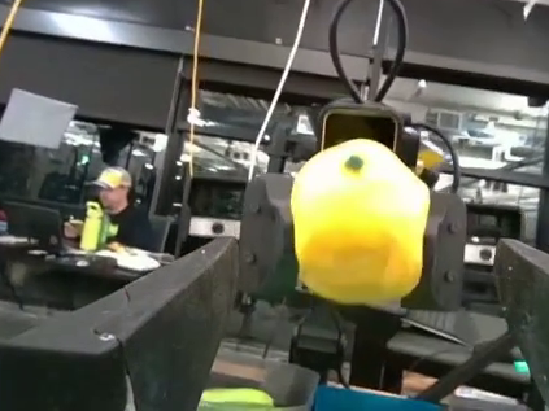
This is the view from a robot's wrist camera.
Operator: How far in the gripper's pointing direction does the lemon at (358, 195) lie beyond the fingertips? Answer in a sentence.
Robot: In the gripper's forward direction, the gap from the tips to the lemon at (358, 195) measures 2.2cm.
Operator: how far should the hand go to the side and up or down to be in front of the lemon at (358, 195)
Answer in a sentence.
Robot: To aim the arm at the lemon at (358, 195), jog it 0.2cm left and 0.8cm up.
